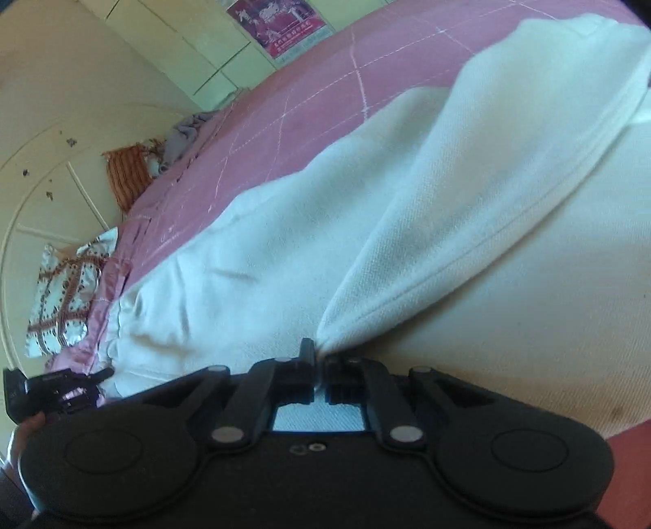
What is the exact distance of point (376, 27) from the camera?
1.864 ft

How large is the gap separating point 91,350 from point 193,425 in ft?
2.520

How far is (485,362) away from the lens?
0.102 metres

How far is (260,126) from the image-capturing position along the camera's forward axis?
54.5 cm

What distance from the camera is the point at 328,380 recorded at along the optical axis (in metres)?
0.103

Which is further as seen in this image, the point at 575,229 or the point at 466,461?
the point at 575,229

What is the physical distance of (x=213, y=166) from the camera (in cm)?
61.8

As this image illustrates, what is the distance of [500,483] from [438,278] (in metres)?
0.097

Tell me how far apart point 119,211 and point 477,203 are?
1.336 m

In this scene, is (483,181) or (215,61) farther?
(215,61)

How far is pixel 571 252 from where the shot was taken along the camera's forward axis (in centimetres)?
10.1

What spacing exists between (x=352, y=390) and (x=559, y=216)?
11.8cm

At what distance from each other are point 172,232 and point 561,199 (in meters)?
0.634

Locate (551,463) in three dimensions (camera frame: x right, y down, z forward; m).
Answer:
(0.046, 0.037, 0.039)

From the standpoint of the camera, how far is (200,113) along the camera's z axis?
1.192 metres

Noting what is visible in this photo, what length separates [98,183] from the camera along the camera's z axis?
1.000 m

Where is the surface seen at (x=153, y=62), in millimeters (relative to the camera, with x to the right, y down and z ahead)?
(-1090, -1417, 1387)

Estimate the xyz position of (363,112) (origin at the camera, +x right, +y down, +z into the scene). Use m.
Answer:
(0.051, -0.194, 0.317)

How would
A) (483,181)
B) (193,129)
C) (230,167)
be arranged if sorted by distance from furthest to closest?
(193,129) > (230,167) > (483,181)

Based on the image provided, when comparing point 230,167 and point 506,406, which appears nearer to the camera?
point 506,406

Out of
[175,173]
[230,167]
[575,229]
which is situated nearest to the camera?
[575,229]

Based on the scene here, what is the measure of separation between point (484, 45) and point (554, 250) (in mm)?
313

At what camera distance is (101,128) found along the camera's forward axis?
3.409 ft
